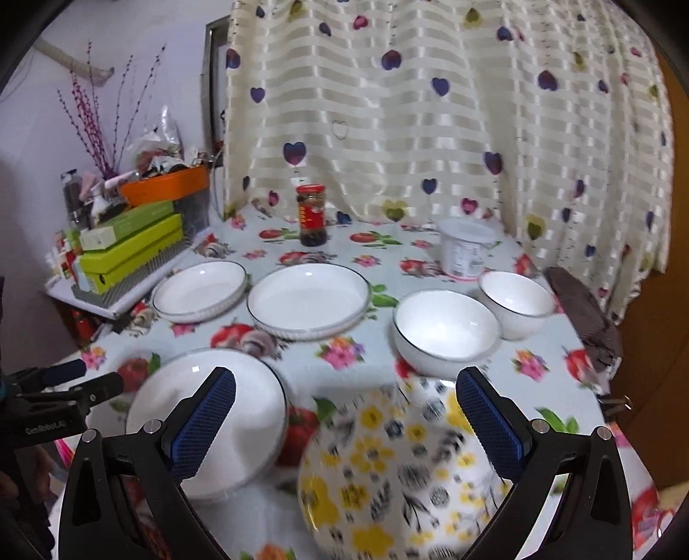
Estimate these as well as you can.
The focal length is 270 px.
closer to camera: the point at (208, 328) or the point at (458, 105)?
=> the point at (208, 328)
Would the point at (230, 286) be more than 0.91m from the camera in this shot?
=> no
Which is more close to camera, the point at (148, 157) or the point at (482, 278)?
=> the point at (482, 278)
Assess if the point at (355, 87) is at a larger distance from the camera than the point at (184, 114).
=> no
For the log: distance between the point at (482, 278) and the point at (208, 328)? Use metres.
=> 0.401m
